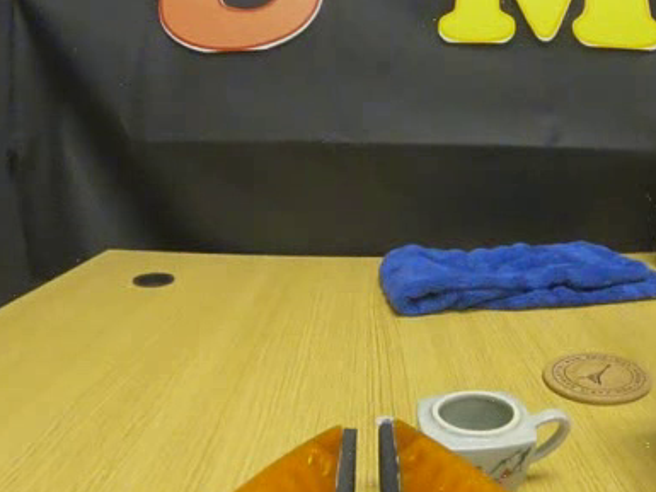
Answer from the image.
depth check: the wooden table at (x=89, y=400) beyond the point at (x=488, y=429)? Answer: yes
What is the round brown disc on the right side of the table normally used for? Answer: It is put under a cup or glass to protect the table.
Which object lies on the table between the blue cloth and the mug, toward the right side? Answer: The round brown coaster
If I'm looking through this camera, how far away is the round brown coaster at (x=597, y=377) in centimeters? Answer: 37.9 cm
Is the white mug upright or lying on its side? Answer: Upright
